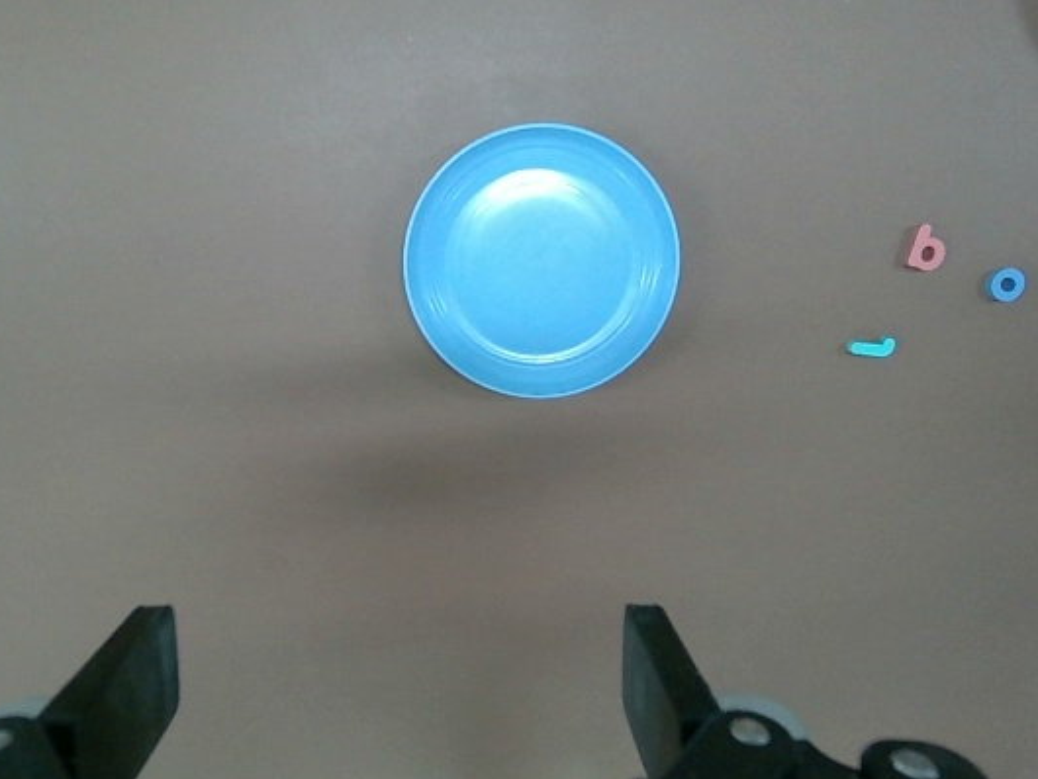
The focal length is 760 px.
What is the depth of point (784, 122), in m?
0.549
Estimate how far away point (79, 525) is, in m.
0.605
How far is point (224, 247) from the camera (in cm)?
56.8
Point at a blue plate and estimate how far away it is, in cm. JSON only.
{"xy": [545, 259], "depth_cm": 55.9}
